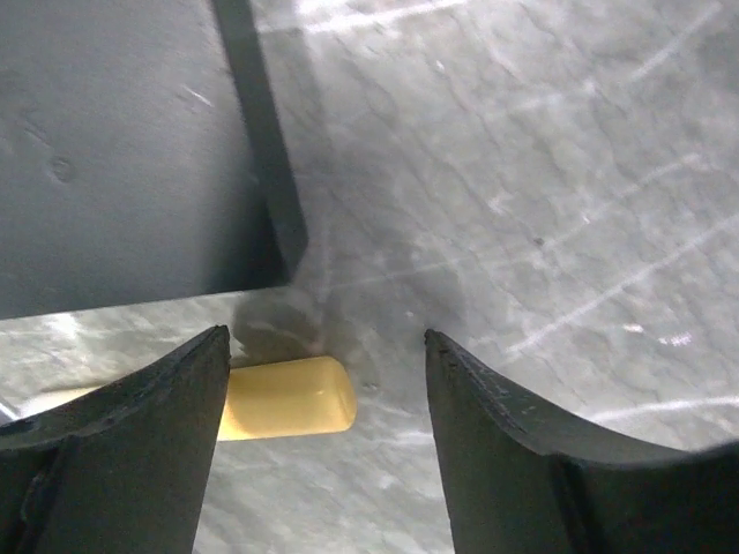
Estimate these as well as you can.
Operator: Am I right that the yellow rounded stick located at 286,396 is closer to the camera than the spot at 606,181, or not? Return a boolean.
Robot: False
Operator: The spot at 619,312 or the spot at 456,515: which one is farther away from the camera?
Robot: The spot at 619,312.
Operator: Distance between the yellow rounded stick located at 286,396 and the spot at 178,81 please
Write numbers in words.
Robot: Nine centimetres.
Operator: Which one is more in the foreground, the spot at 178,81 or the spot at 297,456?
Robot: The spot at 178,81.
